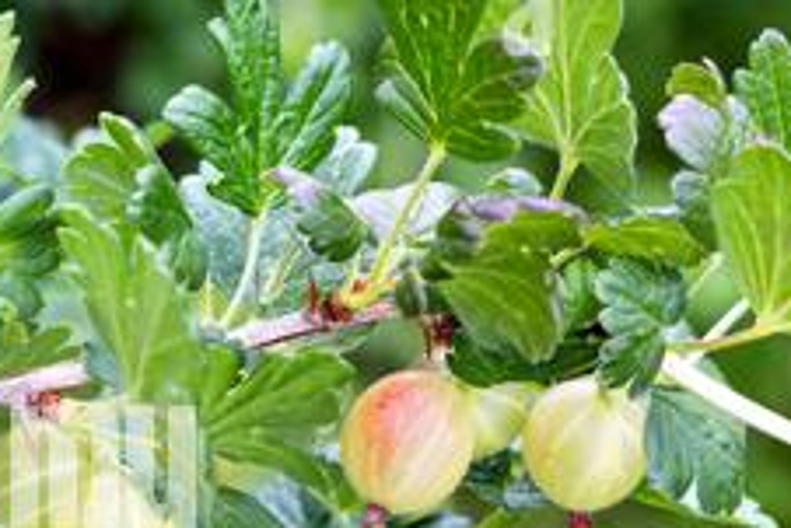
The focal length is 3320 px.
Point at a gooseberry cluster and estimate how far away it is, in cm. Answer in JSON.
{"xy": [484, 424], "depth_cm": 44.6}
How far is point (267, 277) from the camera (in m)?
0.444
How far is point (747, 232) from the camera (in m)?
0.415
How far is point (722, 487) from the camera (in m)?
0.431
